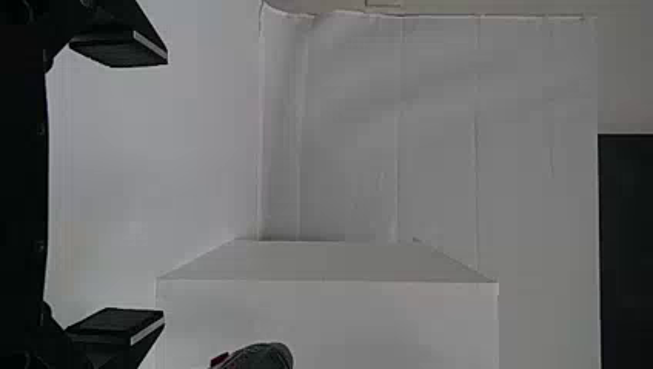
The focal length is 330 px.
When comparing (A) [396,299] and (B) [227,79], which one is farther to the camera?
(B) [227,79]

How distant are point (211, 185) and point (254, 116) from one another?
0.380 m

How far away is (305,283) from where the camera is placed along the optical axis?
39.1cm

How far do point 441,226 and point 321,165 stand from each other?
0.397 m

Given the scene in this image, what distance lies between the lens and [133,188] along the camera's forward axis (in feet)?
1.164

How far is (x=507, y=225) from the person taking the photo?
3.191 feet

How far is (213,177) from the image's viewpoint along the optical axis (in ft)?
1.971

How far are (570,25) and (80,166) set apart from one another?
51.11 inches

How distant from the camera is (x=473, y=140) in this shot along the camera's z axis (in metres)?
0.988

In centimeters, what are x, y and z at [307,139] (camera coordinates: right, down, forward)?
(-5.5, -14.2, 99.1)

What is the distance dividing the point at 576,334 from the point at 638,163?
1.799ft

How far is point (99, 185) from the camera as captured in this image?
302 mm

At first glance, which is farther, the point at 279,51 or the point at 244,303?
the point at 279,51

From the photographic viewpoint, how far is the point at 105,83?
312 mm

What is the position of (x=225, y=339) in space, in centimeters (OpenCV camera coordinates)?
(-11.8, 17.9, 38.9)

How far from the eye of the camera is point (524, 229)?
3.186 ft

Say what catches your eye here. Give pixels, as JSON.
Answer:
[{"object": "drill", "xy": [267, 355]}]

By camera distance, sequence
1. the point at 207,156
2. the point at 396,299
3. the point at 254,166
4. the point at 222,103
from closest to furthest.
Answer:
the point at 396,299 < the point at 207,156 < the point at 222,103 < the point at 254,166
